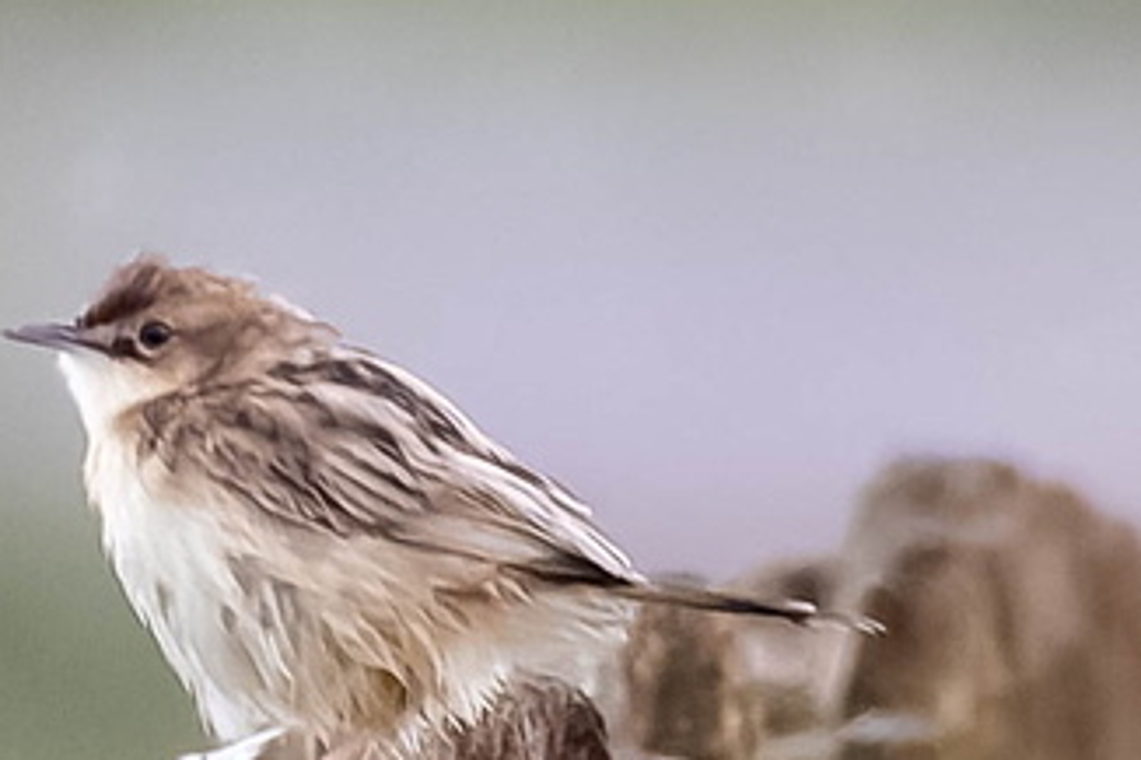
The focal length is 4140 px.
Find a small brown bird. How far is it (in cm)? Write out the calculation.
Position in the image: (323, 541)
Edge pixels: (29, 323), (582, 674)
Size in the image = √((582 − 29)² + (674 − 323)²) = 655 px
Physical size ≈ 7.4 cm
Distance = focal length × physical size ÷ size in the image = 4140 × 7.4 ÷ 655 = 46.8 cm
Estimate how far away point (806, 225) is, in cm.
50.6
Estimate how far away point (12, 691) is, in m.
0.471
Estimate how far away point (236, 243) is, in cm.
48.2
